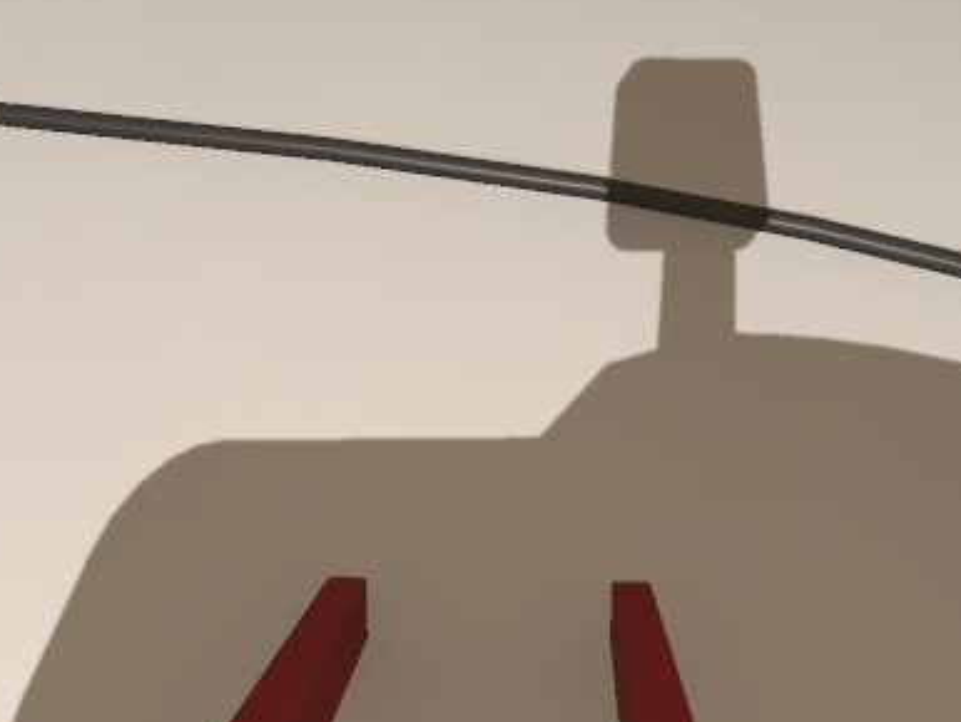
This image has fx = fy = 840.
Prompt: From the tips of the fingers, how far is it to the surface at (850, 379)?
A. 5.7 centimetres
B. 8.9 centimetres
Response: B

